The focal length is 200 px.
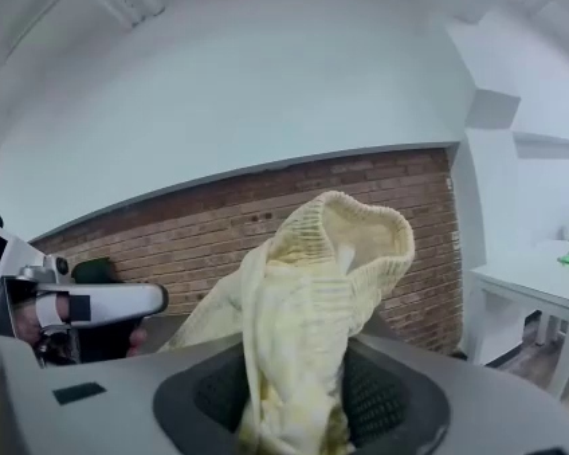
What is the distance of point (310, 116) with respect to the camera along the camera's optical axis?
846 mm

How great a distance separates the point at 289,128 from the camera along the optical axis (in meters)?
0.854

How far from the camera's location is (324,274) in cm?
9.6

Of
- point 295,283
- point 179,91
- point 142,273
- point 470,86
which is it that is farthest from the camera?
point 142,273

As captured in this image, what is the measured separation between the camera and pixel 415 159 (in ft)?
3.079

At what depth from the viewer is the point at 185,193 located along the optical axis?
1026 mm

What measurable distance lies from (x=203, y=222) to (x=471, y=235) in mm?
1418

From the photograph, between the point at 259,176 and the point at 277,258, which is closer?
the point at 277,258

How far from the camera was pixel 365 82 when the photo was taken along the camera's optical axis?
82.3cm

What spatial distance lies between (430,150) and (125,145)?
1.649 m

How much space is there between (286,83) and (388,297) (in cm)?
118.7

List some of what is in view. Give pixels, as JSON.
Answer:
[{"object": "garment", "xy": [309, 314]}]

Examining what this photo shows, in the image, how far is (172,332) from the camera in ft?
2.667

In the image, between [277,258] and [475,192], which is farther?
[475,192]

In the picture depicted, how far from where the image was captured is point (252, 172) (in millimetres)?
950

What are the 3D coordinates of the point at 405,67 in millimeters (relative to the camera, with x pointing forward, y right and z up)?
(802, 616, 849)

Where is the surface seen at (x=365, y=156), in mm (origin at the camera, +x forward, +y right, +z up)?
(958, 408, 366)

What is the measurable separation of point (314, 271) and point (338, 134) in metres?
0.885
